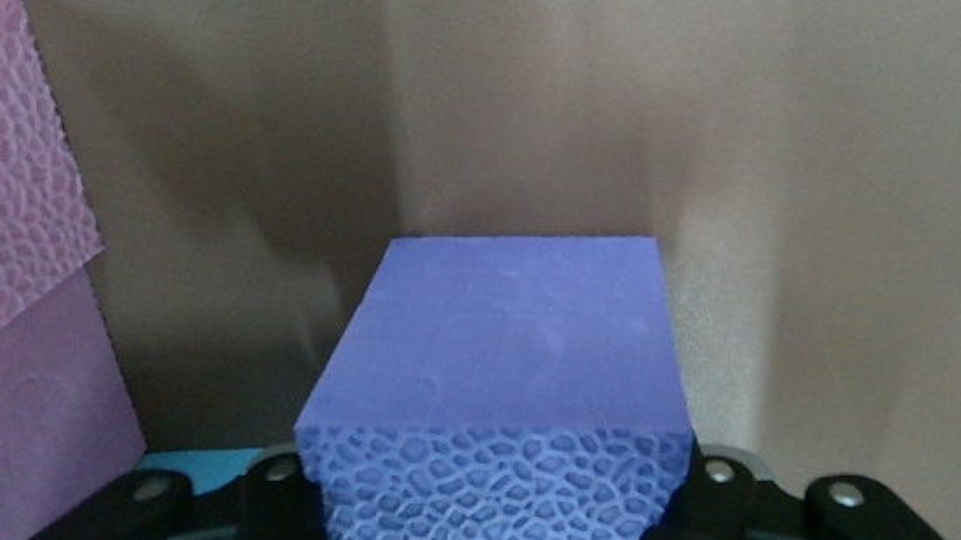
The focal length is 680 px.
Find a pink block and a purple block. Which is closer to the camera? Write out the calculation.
Pink block: pixel (72, 438), depth ≈ 15.1 cm
Purple block: pixel (493, 431), depth ≈ 9.9 cm
Compare the depths: 9.9 < 15.1
Closer: purple block
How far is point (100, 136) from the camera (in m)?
0.144
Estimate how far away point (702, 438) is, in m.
0.177
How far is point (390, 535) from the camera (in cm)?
10.6
